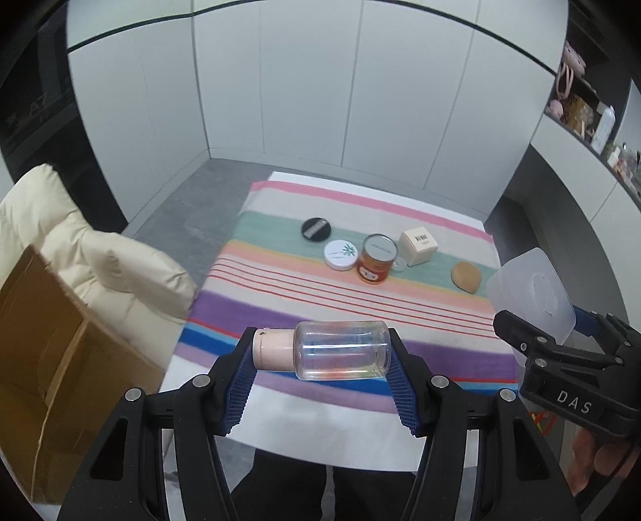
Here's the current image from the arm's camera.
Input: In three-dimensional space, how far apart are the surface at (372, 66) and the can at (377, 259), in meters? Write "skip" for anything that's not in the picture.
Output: 0.990
